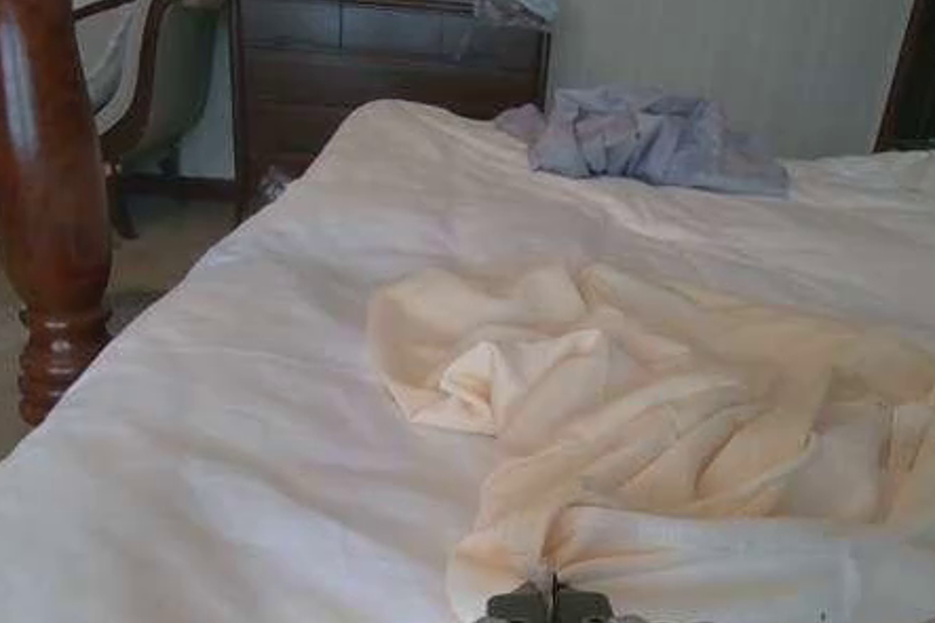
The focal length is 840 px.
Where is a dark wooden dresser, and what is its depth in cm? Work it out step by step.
Position in the image: (317, 51)
Opposite edges: (232, 92), (544, 79)
Size in the image = sqrt((544 - 232)**2 + (92 - 79)**2) = 312 px
Real size ~ 113.4 cm
Distance = focal length * real size / size in the image = 840 * 113.4 / 312 = 305.3 cm
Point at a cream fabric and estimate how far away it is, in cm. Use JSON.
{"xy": [786, 474], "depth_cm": 35.6}
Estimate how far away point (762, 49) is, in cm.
350.3
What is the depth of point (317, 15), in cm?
291.1
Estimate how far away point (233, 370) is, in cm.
45.1
